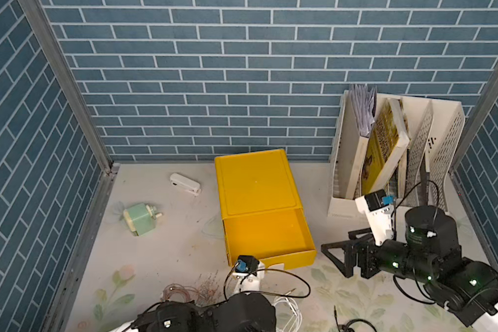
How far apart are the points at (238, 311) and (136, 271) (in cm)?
60.4
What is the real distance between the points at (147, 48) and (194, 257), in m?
0.57
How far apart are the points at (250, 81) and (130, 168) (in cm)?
52.2
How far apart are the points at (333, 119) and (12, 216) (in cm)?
88.9
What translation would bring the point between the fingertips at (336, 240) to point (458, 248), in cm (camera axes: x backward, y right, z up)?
17.4, 15.1, 1.0
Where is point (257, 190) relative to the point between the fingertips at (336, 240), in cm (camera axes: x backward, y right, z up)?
-15.4, -16.0, 10.2
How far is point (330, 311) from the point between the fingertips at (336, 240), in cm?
28.1
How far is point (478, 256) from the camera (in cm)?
102.6
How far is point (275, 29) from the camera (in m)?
0.92
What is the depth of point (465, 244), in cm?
105.2
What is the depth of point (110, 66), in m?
0.99
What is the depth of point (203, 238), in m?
1.06
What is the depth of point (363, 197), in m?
0.64
